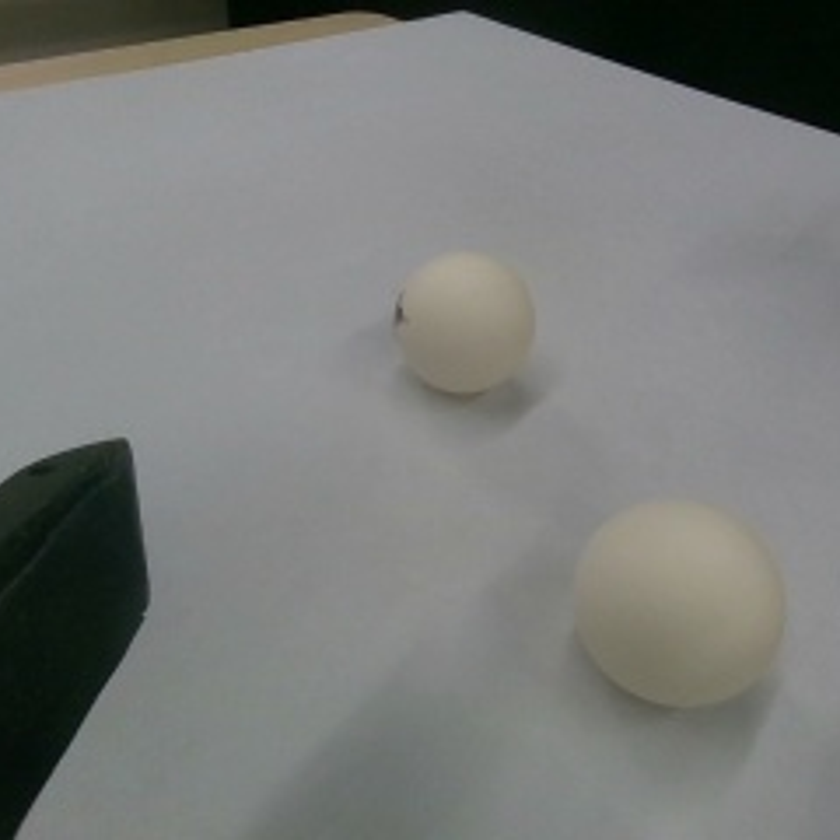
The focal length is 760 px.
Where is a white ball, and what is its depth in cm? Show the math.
Location: (680, 596)
Opposite edges: (575, 603), (782, 603)
Span in pixels = 782 - 575 = 207 px
Real span ≈ 3.8 cm
Distance from the camera = focal length · real span / span in pixels = 760 · 3.8 / 207 = 14.0 cm
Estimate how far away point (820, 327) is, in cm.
27.7
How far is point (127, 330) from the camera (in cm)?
23.3
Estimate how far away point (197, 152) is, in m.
0.333
